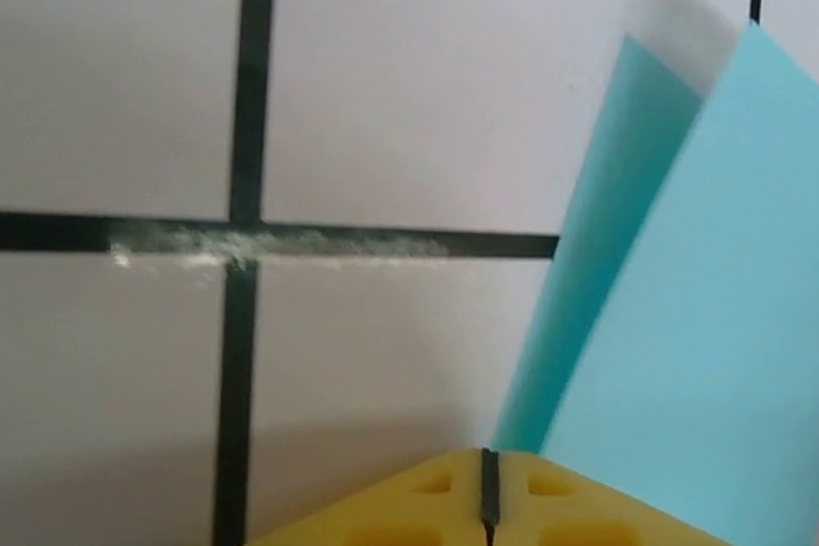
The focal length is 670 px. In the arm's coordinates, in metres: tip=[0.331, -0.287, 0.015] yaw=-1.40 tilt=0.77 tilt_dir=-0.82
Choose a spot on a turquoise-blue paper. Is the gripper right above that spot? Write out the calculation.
Turquoise-blue paper: at (706, 329)
Going straight down, the gripper lands at: (465, 471)
Error right in the image ≈ 0.058 m
Error up in the image ≈ 0.013 m
Image right, in the arm's axes = (cos(yaw), sin(yaw)) = (cos(-1.40), sin(-1.40)) = (0.170, -0.985)
Image up, in the arm's axes = (-sin(yaw), cos(yaw)) = (0.985, 0.170)
Move = error right × image right + error up × image up = 0.058 × (0.170, -0.985) + 0.013 × (0.985, 0.170) = (0.023, -0.055) m
New position = tip + move = (0.331, -0.287) + (0.023, -0.055) = (0.354, -0.342) m
Length of the move = √(0.023² + (-0.055)²) = 0.060 m
Lined up (within 0.02 m)? 0.060 ≥ 0.02, so no
